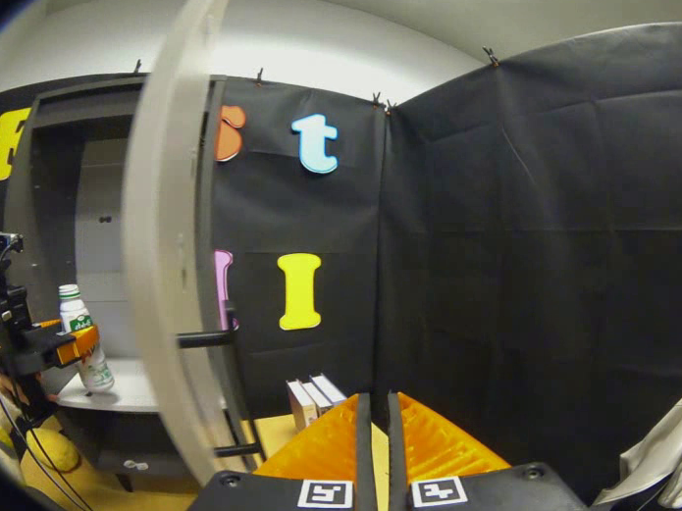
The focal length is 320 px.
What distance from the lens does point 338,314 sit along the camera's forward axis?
3.369ft

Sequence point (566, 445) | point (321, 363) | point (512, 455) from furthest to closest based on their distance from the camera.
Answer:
point (321, 363) > point (512, 455) > point (566, 445)

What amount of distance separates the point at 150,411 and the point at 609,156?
39.68 inches

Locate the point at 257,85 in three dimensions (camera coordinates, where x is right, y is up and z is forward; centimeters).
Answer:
(-29.1, 63.2, 87.2)

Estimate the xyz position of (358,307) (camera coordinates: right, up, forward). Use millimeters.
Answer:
(59, -203, 1057)

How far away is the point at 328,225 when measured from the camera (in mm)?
1001

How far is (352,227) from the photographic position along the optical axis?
3.405ft

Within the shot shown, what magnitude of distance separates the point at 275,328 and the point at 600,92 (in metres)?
1.128

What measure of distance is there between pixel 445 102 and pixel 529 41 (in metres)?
1.126

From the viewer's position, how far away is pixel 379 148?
1069 millimetres

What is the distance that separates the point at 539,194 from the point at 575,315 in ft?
1.025

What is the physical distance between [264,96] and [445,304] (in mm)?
931

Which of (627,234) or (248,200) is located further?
(248,200)

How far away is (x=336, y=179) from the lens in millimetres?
1004

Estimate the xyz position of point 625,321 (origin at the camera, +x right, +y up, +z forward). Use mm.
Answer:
(547, -149, 407)

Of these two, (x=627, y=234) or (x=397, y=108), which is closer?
(x=627, y=234)

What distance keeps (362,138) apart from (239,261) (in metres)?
0.633

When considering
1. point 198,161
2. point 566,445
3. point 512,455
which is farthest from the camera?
point 512,455

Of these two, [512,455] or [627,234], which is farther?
[512,455]

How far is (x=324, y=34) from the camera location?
38.79 inches

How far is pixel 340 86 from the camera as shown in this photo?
1.018 metres

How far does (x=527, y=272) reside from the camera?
2.017ft

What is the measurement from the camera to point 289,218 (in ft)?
3.105
